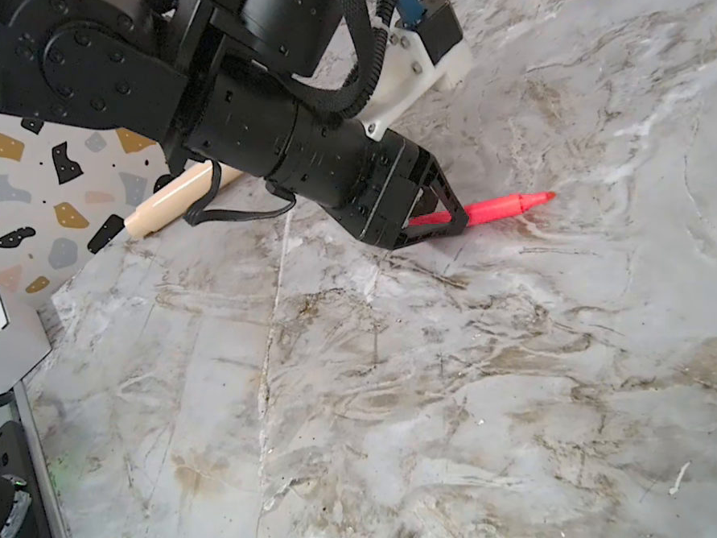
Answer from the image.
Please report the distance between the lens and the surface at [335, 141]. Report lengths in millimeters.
332 millimeters

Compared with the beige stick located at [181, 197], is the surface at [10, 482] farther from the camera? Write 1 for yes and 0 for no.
0

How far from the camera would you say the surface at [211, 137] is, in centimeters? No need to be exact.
30 centimeters

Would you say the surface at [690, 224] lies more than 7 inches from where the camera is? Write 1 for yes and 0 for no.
1

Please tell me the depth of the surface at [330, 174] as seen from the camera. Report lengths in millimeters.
337 millimeters

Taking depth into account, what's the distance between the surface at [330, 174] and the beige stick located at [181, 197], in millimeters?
328 millimeters

